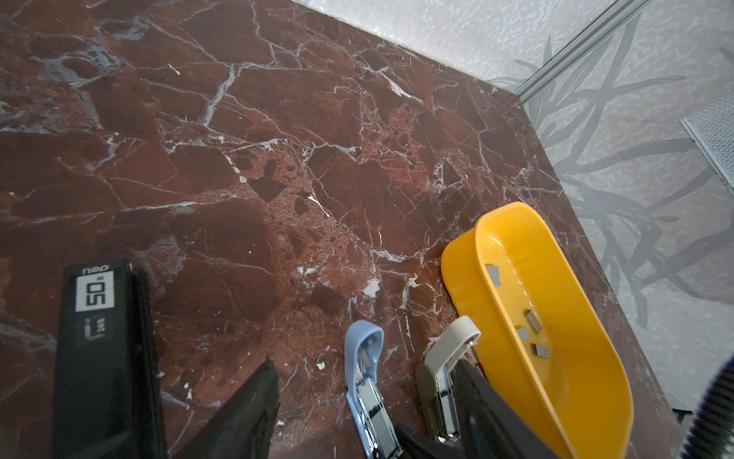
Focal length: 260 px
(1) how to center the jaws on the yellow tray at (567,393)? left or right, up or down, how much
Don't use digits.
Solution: Right two hundred fifty-two millimetres, down two hundred twenty-six millimetres.
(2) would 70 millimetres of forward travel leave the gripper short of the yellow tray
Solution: Yes.
